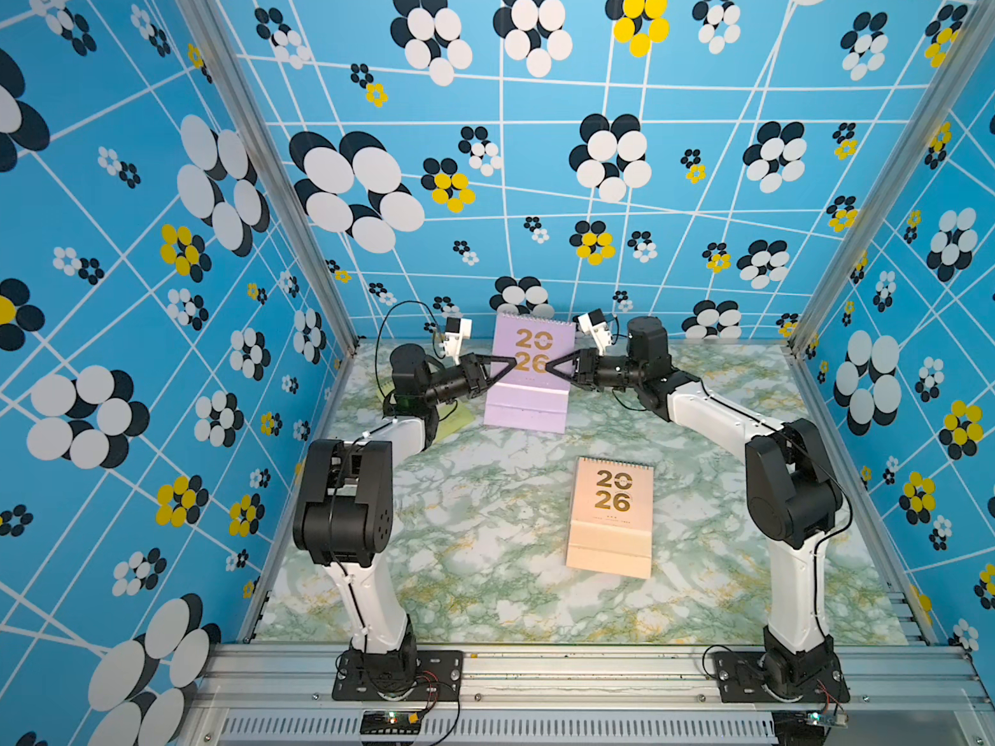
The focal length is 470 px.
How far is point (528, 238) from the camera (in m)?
1.047
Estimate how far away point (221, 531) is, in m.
0.793
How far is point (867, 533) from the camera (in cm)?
92.3
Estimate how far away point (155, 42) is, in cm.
65.2
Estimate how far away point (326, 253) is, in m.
1.069
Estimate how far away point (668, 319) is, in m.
1.218
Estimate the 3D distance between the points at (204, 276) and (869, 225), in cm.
123.8
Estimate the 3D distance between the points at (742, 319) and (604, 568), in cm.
74.0
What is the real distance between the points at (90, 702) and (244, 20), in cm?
97.6
